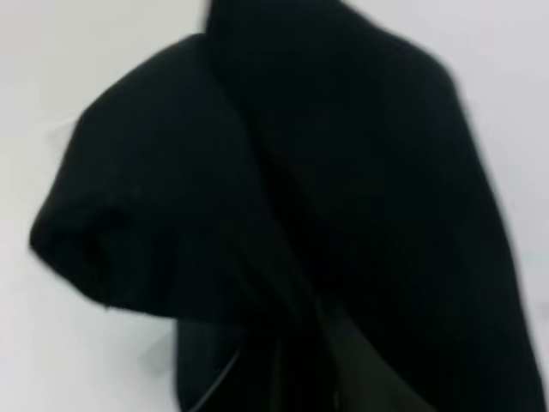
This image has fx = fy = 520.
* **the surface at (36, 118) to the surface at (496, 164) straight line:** 278mm
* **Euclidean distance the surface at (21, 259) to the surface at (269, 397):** 185mm
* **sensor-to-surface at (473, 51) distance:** 358mm
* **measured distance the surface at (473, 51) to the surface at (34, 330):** 315mm
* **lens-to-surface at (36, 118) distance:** 246mm
